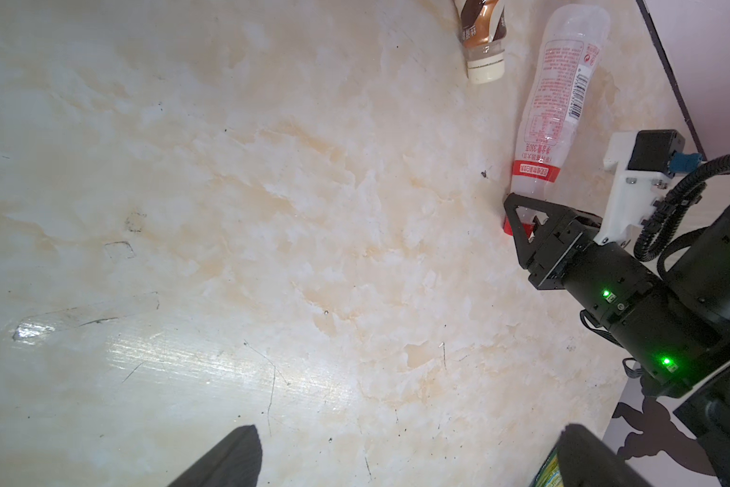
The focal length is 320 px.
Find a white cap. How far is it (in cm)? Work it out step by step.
Position in the image: (485, 70)
Edge pixels: (467, 74), (504, 65)
Size in pixels = sqrt((504 - 467)^2 + (74 - 65)^2) = 38 px
Real size ≈ 3.2 cm
Depth = focal length * real size / size in pixels = 320 * 3.2 / 38 = 26.9 cm
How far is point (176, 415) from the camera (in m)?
0.24
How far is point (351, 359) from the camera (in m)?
0.30
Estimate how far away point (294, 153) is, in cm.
23.9
